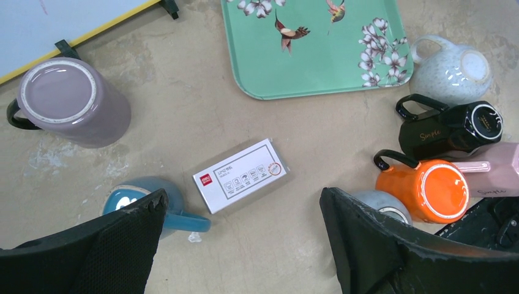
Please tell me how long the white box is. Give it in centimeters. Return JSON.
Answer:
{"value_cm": 11}
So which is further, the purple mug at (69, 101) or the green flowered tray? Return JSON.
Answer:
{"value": "green flowered tray"}
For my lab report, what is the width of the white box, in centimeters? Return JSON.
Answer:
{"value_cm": 5}
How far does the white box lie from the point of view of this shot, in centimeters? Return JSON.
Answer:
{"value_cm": 34}
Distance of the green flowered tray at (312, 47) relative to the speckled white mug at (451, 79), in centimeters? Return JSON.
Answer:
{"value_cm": 21}
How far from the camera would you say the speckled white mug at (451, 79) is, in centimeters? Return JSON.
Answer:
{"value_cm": 38}
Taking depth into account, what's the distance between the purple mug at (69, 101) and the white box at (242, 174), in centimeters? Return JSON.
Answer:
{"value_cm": 21}
